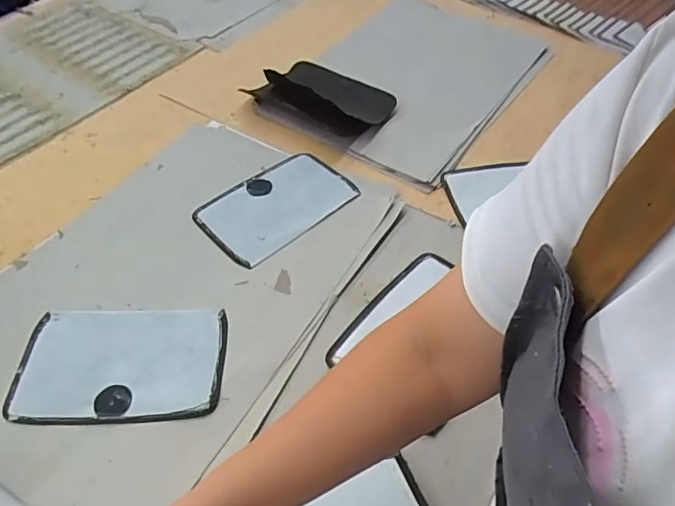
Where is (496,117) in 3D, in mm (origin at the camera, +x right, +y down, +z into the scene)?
(273, -232, 856)

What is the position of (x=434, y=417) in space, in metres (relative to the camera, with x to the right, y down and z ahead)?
(0.071, 0.121, 0.366)

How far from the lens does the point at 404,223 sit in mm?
718

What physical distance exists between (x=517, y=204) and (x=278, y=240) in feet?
1.517

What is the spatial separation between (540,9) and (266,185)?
762mm

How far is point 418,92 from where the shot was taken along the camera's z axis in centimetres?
89.7

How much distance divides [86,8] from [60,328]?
2.498ft

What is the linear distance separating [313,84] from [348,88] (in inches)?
2.54

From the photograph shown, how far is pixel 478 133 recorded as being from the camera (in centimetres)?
83.5

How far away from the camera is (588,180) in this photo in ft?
0.712

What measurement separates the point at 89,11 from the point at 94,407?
841 mm

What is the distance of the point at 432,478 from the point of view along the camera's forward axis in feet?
1.664

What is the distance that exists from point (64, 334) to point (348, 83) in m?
0.622

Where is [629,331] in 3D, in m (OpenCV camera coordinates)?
(0.112, 0.030, 0.190)

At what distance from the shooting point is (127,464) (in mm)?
501

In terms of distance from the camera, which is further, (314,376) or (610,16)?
(610,16)

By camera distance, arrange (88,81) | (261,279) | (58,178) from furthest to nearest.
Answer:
(88,81), (58,178), (261,279)

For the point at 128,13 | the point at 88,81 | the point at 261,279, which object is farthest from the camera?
the point at 128,13

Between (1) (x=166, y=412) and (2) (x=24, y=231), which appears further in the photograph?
(2) (x=24, y=231)

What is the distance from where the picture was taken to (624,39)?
3.344 feet

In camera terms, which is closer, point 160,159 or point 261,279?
point 261,279

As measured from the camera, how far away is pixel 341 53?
2.957ft

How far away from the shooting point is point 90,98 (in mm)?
857
